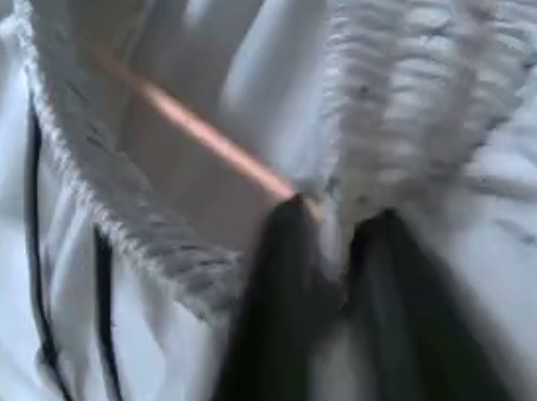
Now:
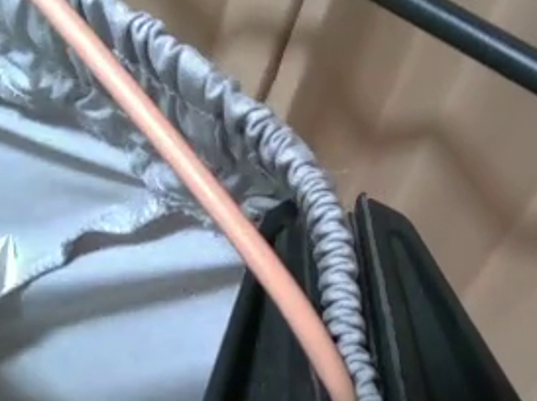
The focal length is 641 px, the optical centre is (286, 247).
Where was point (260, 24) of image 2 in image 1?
out of view
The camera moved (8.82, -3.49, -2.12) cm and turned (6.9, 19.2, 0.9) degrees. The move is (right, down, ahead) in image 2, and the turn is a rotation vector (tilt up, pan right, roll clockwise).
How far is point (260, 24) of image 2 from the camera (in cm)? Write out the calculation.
In image 1: out of view, so can't triangulate
Depth ≈ 56.3 cm
